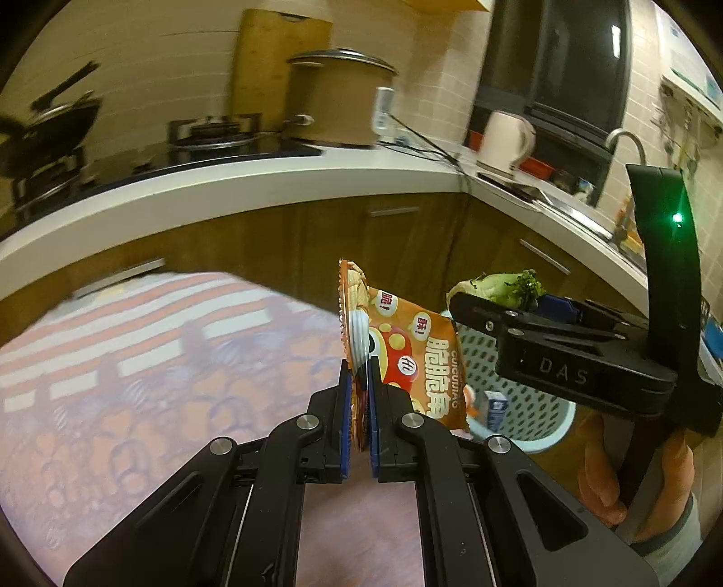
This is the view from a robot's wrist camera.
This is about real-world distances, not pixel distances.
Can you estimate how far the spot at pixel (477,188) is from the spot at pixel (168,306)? 657 millimetres
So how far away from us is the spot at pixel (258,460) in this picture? 66 millimetres
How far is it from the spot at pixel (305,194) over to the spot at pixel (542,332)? 359 millimetres
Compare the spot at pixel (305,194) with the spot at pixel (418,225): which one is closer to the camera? The spot at pixel (305,194)
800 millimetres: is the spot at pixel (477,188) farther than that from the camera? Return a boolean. False
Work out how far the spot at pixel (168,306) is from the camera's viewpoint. 244 millimetres
